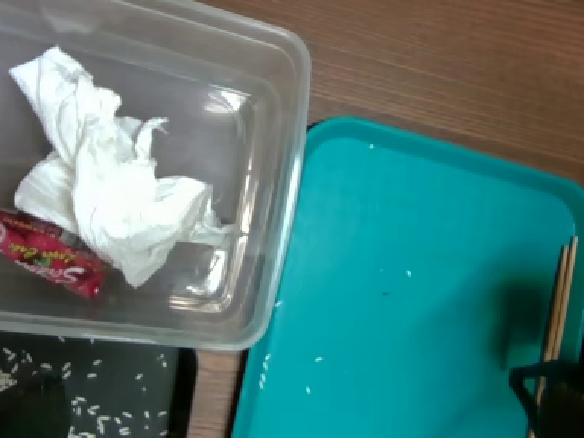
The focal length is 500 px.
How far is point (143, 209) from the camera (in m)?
0.321
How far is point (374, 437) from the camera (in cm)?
40.6
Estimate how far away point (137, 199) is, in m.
0.318
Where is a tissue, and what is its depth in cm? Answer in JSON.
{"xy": [90, 187], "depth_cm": 30.0}
